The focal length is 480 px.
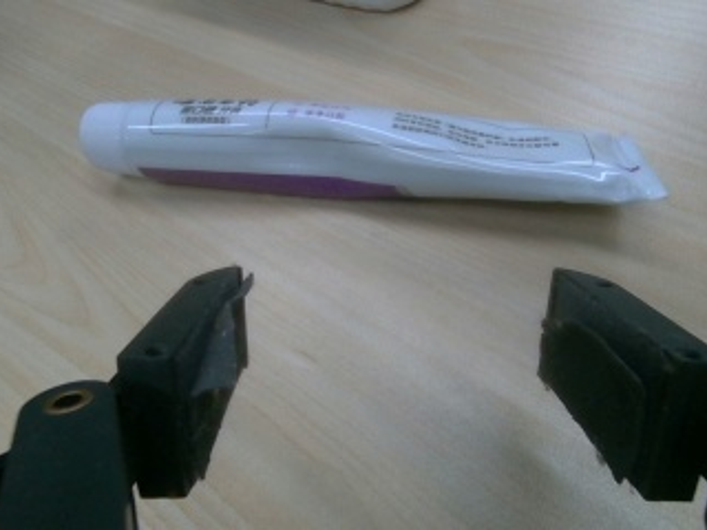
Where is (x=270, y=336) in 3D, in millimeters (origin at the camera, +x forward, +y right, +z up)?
(153, -26, -23)

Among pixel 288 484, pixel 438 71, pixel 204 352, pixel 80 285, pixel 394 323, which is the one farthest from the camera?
pixel 438 71

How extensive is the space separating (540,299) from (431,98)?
0.10 m

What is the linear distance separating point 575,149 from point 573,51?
8.2 cm

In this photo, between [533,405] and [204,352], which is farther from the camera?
[533,405]

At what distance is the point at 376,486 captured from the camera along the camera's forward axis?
0.12m

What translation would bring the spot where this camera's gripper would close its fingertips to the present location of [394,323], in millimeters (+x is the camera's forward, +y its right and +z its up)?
(37, 5, -12)

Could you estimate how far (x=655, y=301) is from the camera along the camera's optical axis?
142mm

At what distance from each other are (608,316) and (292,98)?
0.577 feet

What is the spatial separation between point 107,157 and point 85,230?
0.101 feet

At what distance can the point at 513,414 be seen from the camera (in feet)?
0.43

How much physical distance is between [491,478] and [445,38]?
192 millimetres

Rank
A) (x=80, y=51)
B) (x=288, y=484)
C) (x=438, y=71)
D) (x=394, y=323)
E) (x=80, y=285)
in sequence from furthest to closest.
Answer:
1. (x=80, y=51)
2. (x=438, y=71)
3. (x=80, y=285)
4. (x=394, y=323)
5. (x=288, y=484)

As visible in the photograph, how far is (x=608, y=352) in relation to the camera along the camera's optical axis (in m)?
0.08

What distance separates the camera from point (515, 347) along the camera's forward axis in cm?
14.0

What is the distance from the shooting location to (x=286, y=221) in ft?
0.58

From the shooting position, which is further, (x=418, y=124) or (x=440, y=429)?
(x=418, y=124)

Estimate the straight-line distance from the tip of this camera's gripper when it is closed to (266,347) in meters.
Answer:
0.06

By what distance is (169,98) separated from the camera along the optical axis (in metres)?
0.23

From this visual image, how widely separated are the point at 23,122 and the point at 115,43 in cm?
6.8

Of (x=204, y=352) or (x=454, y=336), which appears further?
(x=454, y=336)

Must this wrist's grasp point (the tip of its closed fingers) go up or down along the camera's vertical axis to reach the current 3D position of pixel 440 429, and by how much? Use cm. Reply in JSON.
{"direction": "down", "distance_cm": 3.8}

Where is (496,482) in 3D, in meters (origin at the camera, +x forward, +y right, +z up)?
(0.121, 0.036, -0.055)

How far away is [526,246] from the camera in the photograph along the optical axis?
0.518 ft

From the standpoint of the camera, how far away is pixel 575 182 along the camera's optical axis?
14.8 centimetres

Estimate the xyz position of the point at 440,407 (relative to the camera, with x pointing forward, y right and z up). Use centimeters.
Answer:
(13.4, 2.4, -4.0)

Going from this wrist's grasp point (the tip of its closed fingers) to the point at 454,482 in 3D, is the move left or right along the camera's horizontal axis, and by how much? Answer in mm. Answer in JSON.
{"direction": "right", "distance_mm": 18}
